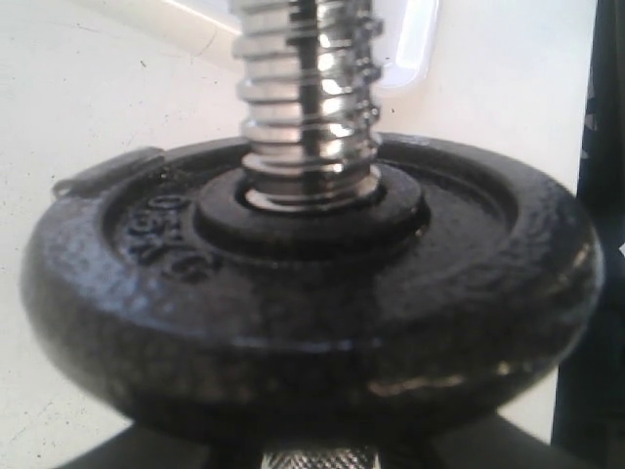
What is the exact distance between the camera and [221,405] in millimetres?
62

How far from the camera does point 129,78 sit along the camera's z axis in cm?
20.8

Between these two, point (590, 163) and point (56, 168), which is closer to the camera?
point (56, 168)

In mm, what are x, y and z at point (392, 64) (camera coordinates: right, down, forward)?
(43, -78, 253)

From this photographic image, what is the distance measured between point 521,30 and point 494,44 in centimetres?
2.5

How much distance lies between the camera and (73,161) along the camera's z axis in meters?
0.192

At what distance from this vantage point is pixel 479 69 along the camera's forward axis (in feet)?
0.916

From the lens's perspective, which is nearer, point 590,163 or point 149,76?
point 149,76

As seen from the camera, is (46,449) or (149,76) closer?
(46,449)

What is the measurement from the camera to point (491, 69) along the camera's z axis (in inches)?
11.12

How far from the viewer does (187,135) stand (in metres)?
0.212

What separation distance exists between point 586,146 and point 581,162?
1.3cm

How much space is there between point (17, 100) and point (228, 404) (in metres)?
0.179

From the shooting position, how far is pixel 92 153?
195 mm

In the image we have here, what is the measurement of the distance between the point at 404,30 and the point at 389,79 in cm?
3.2

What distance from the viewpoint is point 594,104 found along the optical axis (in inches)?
12.10

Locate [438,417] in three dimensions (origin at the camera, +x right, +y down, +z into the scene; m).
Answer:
(0.017, 0.027, 0.065)
